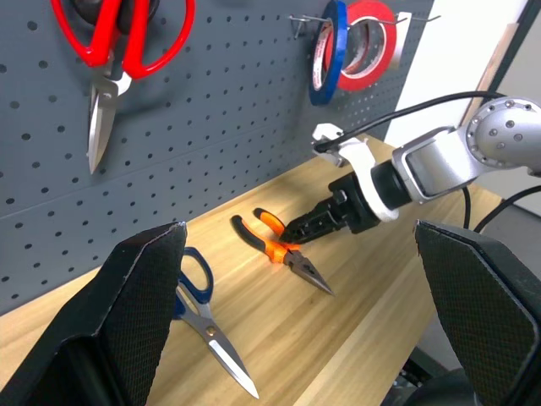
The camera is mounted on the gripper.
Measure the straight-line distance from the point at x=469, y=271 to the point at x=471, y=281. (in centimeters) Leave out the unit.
0.2
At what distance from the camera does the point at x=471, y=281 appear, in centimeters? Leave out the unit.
7.5
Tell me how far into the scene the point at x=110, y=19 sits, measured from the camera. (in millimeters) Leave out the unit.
215
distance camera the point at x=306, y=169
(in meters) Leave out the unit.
0.569
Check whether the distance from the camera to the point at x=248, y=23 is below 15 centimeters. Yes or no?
No
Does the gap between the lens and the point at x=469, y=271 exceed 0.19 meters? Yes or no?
No
